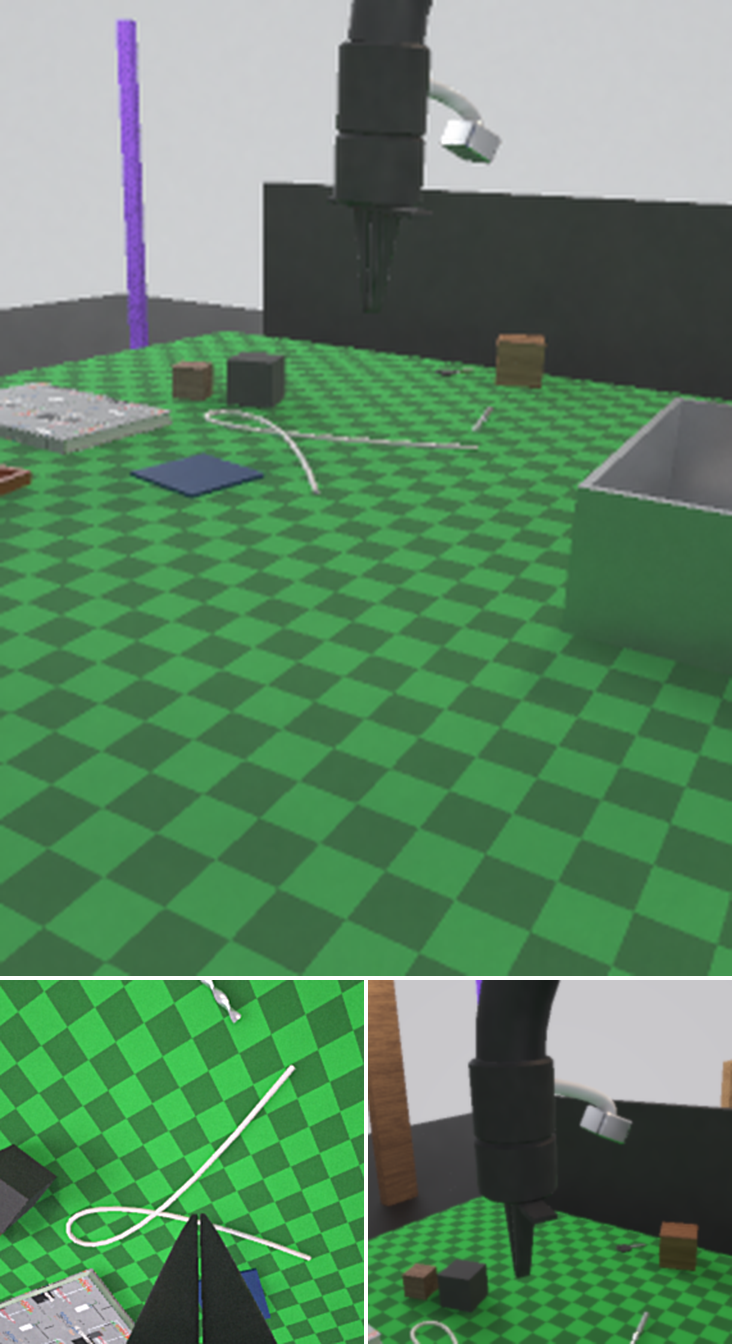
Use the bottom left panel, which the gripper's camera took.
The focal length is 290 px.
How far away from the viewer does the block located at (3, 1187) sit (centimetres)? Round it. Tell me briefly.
Depth: 24 cm.
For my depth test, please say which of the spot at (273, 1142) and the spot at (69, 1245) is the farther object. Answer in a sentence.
The spot at (69, 1245) sits farther back.
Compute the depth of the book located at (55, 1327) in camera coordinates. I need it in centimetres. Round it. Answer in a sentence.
That's 34 cm.
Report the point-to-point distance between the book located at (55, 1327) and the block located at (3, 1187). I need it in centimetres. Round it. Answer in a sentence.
They're about 21 cm apart.
